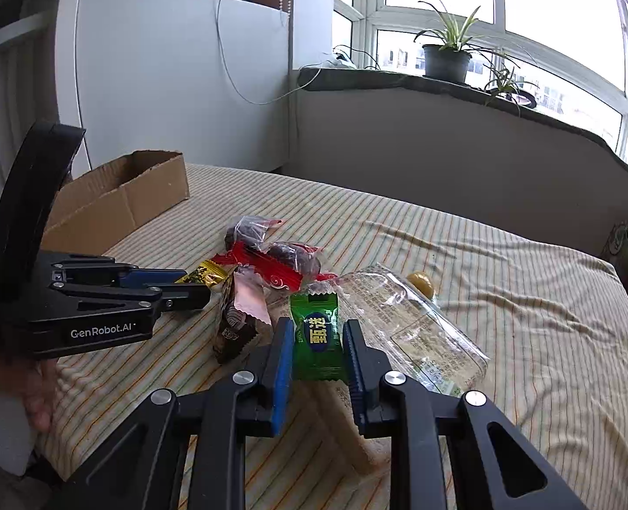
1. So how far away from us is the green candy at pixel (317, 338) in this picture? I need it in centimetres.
11.4 centimetres
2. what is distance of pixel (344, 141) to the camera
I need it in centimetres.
71.7 centimetres
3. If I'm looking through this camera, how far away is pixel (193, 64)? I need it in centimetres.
39.7 centimetres
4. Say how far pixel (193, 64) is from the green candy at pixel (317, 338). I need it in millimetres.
559 millimetres
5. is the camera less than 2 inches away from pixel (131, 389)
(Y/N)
N
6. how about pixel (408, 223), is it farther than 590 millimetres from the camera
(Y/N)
N
